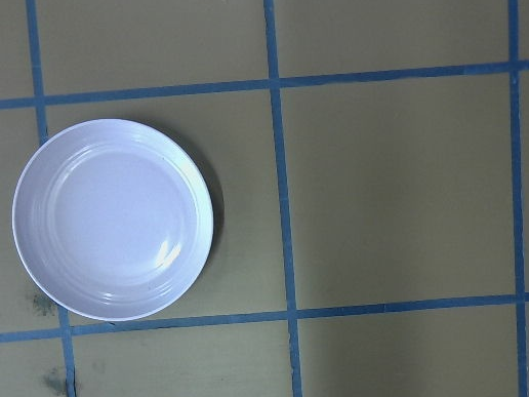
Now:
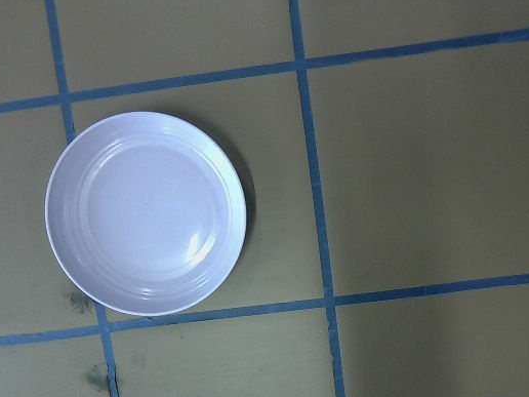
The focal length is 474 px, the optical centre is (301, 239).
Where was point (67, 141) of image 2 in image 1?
[39, 143]
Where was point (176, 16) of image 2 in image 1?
[155, 29]
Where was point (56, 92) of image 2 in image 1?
[32, 95]
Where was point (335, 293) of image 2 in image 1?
[298, 307]
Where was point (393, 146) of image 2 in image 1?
[359, 166]
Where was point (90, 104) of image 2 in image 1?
[65, 108]
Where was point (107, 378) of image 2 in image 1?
[65, 382]
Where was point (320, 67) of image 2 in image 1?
[293, 86]
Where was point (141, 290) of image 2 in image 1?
[106, 295]
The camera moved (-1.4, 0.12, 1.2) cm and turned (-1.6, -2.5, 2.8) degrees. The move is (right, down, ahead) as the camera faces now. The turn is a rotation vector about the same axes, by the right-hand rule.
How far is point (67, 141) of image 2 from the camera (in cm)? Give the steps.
Same point in image 1: (39, 143)
Lens distortion: small
Corrected for the turn = (39, 143) rotated by (1.6, 2.5, -2.8) degrees = (59, 144)
Parallax in x = 59 - 67 = -8 px, too small to triangulate
Estimated depth ≈ 48.5 cm
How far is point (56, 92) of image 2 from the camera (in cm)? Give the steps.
Same point in image 1: (32, 95)
Lens distortion: small
Corrected for the turn = (32, 95) rotated by (1.6, 2.5, -2.8) degrees = (50, 97)
Parallax in x = 50 - 56 = -6 px, too small to triangulate
Estimated depth ≈ 48.0 cm
